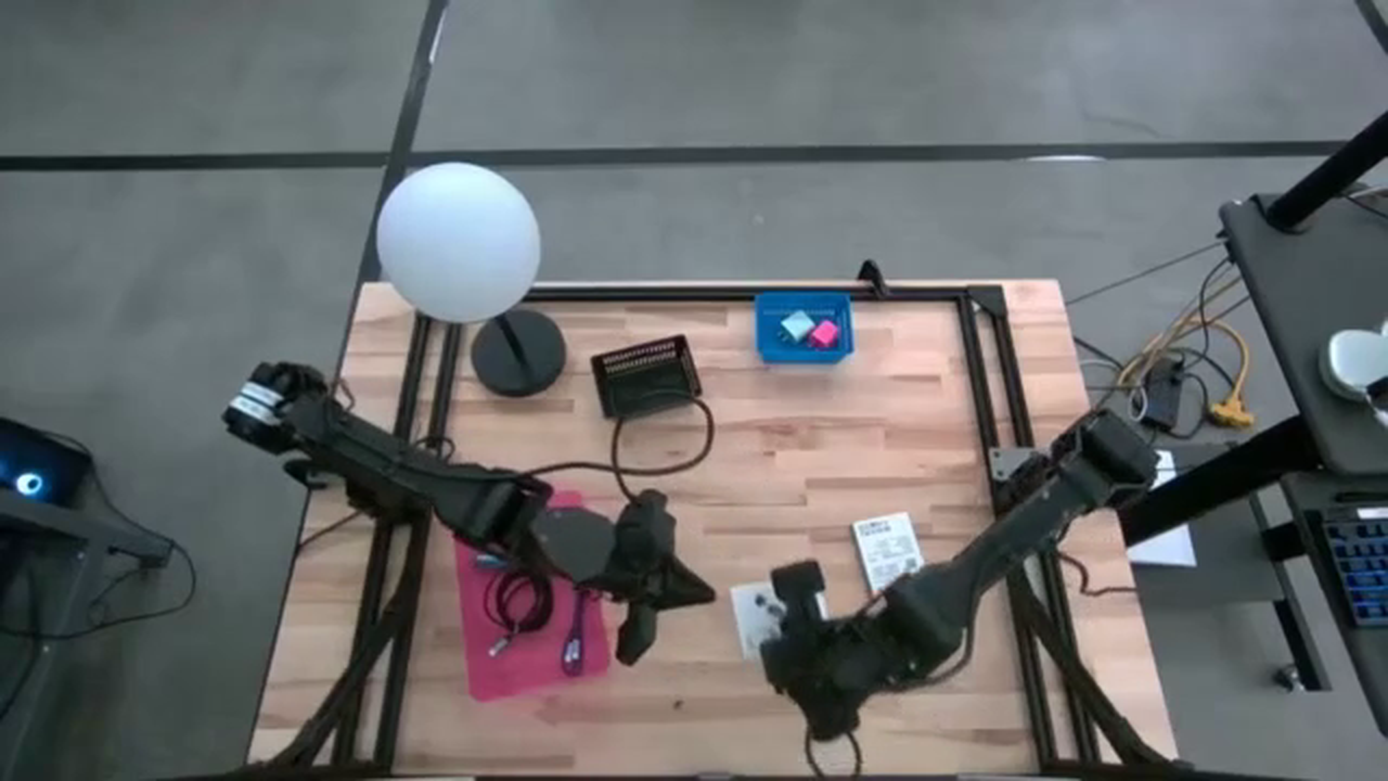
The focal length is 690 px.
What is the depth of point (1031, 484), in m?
0.893
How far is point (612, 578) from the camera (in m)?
0.671
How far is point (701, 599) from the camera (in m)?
0.719
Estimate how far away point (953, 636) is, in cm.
60.6
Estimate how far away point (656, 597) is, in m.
0.674
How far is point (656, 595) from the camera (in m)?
0.672
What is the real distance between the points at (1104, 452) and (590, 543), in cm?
49.2
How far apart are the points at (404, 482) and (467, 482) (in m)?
0.056
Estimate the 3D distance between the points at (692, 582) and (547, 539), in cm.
19.6
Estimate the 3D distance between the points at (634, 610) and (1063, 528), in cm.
39.2
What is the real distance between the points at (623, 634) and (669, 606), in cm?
9.0
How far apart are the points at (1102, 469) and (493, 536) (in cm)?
58.3
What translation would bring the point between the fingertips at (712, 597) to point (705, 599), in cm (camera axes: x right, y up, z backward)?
-0.7, 0.0, 0.8
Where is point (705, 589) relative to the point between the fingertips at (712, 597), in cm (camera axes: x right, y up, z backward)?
-0.7, 1.1, 0.7
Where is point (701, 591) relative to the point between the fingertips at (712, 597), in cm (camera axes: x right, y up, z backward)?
-1.2, 1.1, 1.3
